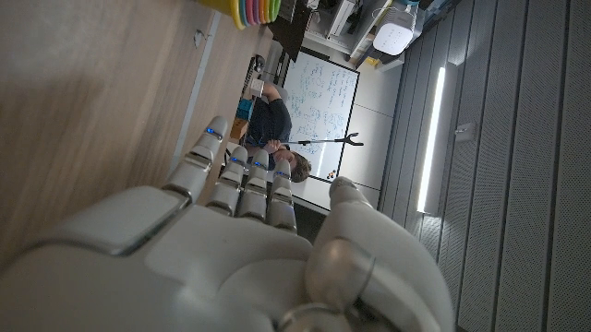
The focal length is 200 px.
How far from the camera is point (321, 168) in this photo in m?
2.096

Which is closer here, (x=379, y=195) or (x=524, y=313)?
(x=524, y=313)

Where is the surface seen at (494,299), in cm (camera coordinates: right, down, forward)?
(117.0, 68.5, 118.2)

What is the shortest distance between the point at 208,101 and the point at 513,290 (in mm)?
1704

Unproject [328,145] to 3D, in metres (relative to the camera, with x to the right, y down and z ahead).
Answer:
(0.382, -0.247, 2.124)

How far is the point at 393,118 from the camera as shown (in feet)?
8.279

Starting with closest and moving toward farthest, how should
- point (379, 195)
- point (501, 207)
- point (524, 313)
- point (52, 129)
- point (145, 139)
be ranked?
point (52, 129) → point (145, 139) → point (524, 313) → point (501, 207) → point (379, 195)

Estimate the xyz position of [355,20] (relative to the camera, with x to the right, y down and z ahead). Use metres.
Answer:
(0.686, -1.502, 2.211)

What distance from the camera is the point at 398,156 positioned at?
7.523 feet

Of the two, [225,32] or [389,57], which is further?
[389,57]

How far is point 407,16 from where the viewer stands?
68.98 inches

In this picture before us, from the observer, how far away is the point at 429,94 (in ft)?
6.724

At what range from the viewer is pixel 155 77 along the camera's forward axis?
17.4 centimetres

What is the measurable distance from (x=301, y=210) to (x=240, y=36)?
0.564 meters

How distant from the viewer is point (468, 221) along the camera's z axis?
4.653 ft

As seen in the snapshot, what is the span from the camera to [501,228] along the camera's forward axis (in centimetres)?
122.8

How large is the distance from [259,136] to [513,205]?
164.4 cm

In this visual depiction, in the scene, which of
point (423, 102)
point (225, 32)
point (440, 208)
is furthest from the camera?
point (423, 102)

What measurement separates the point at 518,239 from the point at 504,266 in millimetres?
165

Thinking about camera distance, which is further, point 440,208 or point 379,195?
point 379,195

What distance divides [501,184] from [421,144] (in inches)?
31.61

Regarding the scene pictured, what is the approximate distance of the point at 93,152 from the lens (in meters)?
0.132

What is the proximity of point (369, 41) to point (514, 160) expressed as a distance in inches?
62.56
